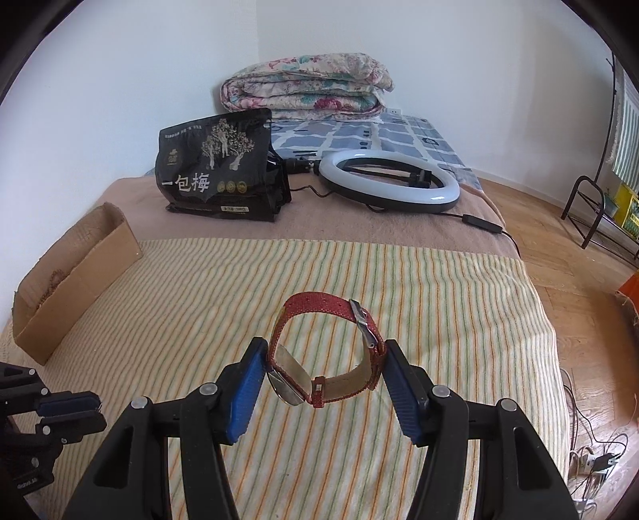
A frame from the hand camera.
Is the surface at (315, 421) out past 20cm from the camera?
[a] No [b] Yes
a
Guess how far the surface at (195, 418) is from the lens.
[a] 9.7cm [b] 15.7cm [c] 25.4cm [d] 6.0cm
d
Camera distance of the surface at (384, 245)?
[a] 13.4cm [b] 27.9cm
b
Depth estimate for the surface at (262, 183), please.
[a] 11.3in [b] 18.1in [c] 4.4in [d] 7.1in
a
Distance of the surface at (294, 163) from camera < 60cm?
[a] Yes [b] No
a
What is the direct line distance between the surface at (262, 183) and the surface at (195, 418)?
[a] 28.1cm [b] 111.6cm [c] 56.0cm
a
